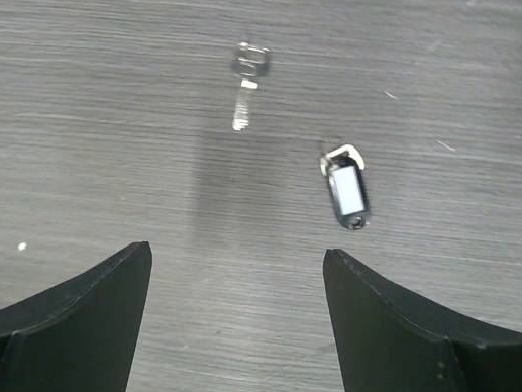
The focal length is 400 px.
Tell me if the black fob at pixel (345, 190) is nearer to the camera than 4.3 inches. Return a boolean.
false
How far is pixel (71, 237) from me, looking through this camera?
Estimated at 10.4 inches.
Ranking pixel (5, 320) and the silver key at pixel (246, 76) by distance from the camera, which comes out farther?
My answer is the silver key at pixel (246, 76).
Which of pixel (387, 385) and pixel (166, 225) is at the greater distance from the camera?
Pixel (166, 225) is the more distant one.
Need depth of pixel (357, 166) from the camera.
The camera is 9.9 inches from pixel (357, 166).
